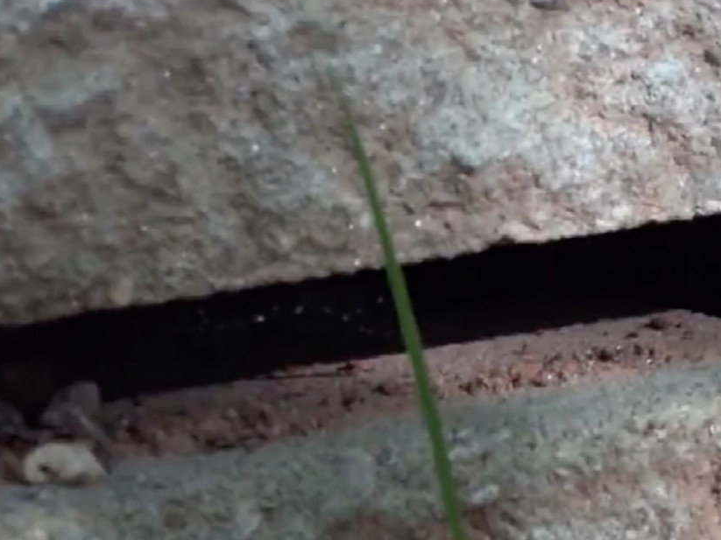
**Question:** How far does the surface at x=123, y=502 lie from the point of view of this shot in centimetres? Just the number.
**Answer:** 25.7

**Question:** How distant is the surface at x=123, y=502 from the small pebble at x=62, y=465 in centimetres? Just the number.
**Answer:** 1.0

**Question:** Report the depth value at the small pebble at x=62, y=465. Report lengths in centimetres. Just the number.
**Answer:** 26.1

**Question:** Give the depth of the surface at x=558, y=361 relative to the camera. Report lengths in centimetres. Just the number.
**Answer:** 28.8

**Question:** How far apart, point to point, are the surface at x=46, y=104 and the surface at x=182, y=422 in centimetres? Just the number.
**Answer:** 4.7

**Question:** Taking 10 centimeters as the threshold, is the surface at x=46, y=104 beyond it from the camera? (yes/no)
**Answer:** yes

